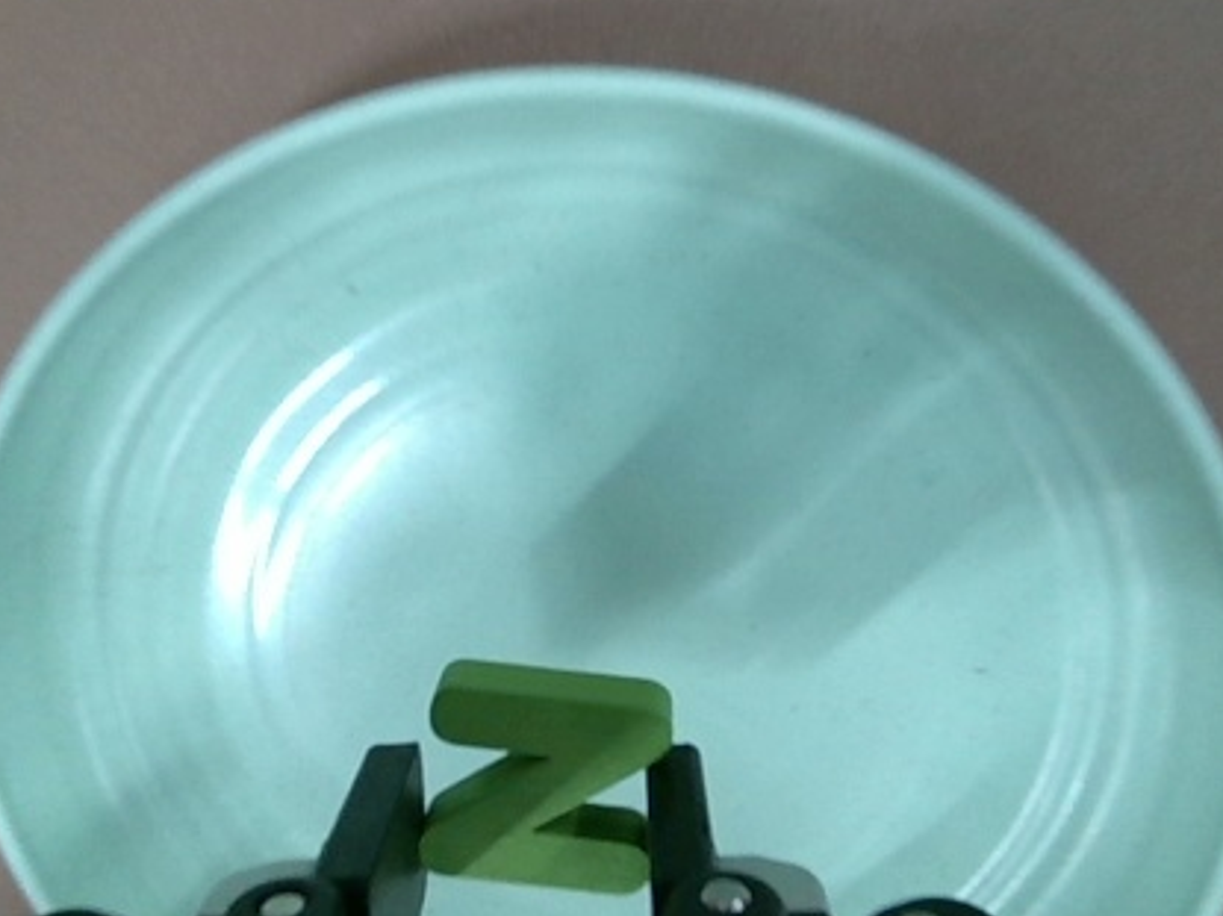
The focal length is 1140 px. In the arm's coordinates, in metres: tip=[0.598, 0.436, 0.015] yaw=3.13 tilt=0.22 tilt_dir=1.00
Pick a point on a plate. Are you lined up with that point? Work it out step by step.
Plate: at (676, 381)
Spot straight below the gripper: (533, 799)
Error right in the picture ≈ 0.018 m
Error up in the picture ≈ 0.054 m
Picture right, in the arm's axes = (cos(yaw), sin(yaw)) = (cos(3.13), sin(3.13)) = (-1.000, 0.012)
Picture up, in the arm's axes = (-sin(yaw), cos(yaw)) = (-0.012, -1.000)
Move = error right × picture right + error up × picture up = 0.018 × (-1.000, 0.012) + 0.054 × (-0.012, -1.000) = (-0.019, -0.054) m
Target = tip + move = (0.598, 0.436) + (-0.019, -0.054) = (0.579, 0.382) m
Length of the move = √((-0.019)² + (-0.054)²) = 0.057 m
Lined up (within 0.02 m)? 0.057 ≥ 0.02, so no
